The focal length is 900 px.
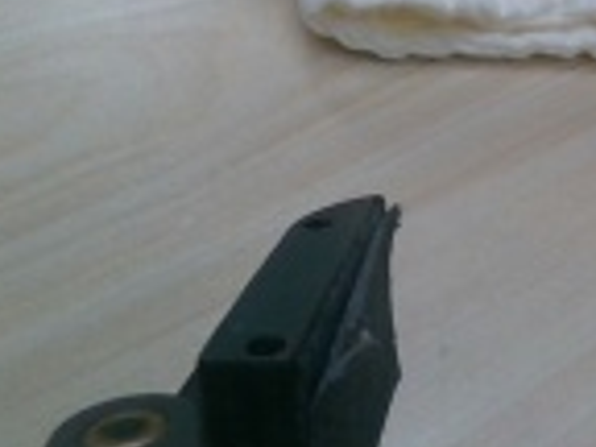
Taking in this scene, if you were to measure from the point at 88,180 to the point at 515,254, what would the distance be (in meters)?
0.083

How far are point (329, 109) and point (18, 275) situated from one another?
70mm

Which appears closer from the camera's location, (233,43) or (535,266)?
(535,266)

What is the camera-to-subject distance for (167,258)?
174mm

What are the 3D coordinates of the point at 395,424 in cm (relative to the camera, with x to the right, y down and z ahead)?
(1.7, 3.5, 15.5)

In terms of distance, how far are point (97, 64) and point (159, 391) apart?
0.078 metres

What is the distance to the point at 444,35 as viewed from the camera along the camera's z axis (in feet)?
0.709

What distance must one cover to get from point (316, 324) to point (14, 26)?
0.152 m

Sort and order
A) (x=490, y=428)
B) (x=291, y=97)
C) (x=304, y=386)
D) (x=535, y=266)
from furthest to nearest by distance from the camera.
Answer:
1. (x=291, y=97)
2. (x=535, y=266)
3. (x=490, y=428)
4. (x=304, y=386)

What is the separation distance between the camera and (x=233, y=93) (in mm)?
200

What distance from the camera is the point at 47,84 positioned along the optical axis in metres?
0.198

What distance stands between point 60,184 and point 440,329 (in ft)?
0.251

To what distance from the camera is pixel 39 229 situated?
17.6 cm

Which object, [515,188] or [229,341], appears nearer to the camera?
[229,341]

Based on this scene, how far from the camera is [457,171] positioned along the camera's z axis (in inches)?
7.49

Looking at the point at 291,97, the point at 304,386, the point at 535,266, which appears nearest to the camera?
the point at 304,386

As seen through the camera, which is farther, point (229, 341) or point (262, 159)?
point (262, 159)

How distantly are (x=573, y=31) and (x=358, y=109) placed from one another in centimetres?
6.1

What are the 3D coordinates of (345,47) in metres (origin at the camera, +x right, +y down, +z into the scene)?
(0.012, -0.041, 0.212)

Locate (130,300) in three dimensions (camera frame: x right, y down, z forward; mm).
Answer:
(-28, 13, 168)

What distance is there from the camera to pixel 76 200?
18.1 cm

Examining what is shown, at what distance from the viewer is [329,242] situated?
0.301ft

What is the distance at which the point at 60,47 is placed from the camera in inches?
8.06
